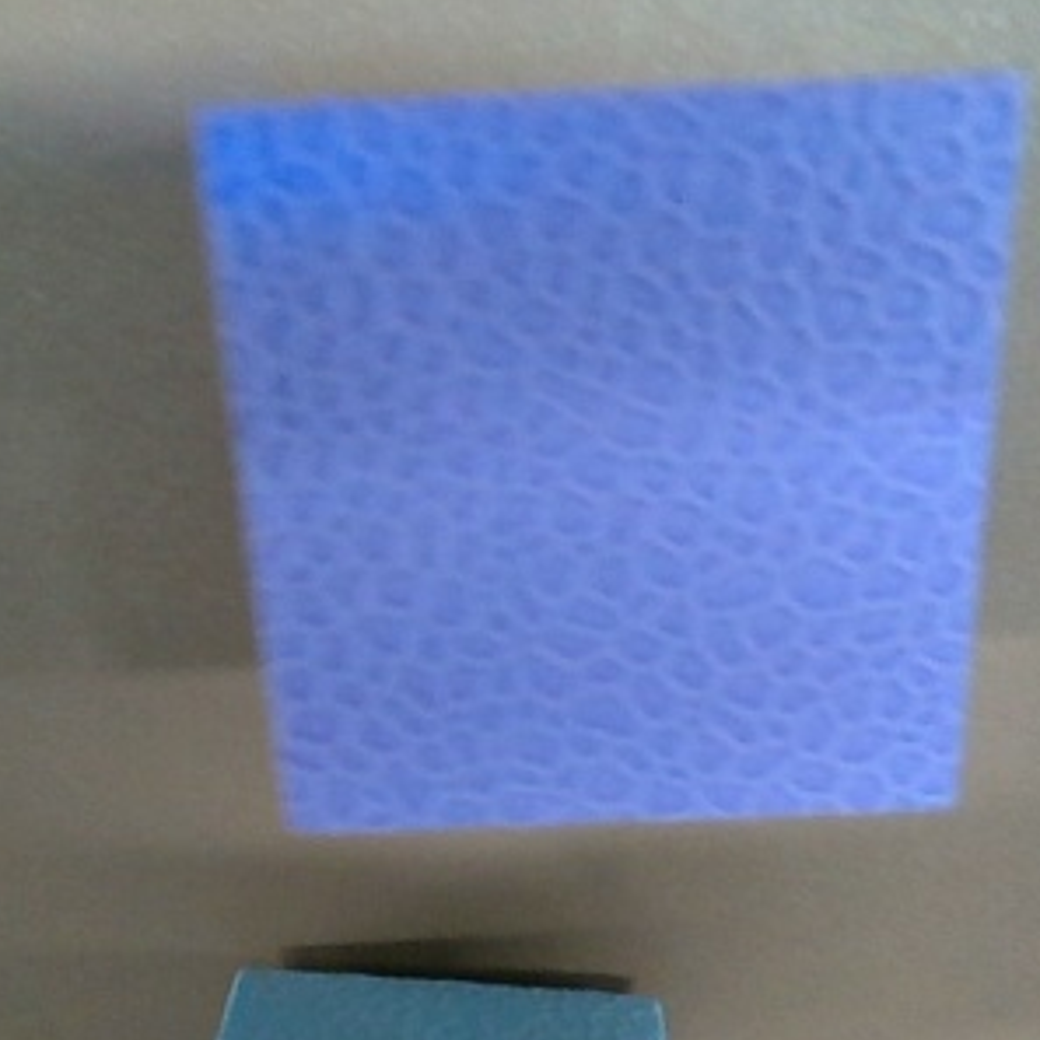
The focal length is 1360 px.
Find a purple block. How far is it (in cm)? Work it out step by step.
Pixel: (618, 379)
Endpoints: (238, 473), (987, 440)
Span in pixels = sqrt((987 - 238)^2 + (473 - 440)^2) = 750 px
Actual span ≈ 8.7 cm
Distance from the camera = focal length * actual span / span in pixels = 1360 * 8.7 / 750 = 15.8 cm
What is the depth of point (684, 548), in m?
0.161
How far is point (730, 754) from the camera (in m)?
0.173
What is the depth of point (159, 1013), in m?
0.200
